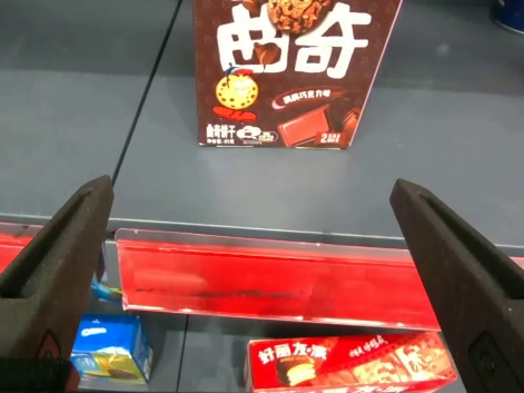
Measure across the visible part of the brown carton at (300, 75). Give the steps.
Actual size ≈ 9.1 cm
Endpoints: (196, 75), (375, 75)
Apparent size = 375 − 196 = 179 px
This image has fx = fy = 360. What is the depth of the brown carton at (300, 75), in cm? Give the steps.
Distance from the camera = focal length × actual size / apparent size = 360 × 9.1 / 179 = 18.3 cm
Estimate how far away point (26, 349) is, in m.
0.066
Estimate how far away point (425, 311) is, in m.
0.195
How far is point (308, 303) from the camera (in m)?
0.199
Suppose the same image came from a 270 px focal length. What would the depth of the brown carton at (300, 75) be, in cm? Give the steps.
Distance from the camera = focal length × actual size / apparent size = 270 × 9.1 / 179 = 13.7 cm
